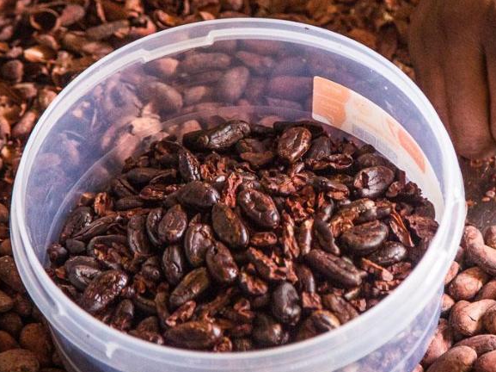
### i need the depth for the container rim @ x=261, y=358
Approx. 0.574 meters.

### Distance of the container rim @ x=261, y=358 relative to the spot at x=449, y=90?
Approx. 0.167 meters.

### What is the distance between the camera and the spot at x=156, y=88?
Approx. 0.693 meters.

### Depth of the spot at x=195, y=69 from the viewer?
Approx. 0.697 meters.

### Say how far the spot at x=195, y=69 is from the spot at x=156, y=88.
Approx. 0.020 meters.

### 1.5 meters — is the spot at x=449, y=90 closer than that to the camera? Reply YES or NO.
YES.

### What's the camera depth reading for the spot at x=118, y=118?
Approx. 0.690 meters.

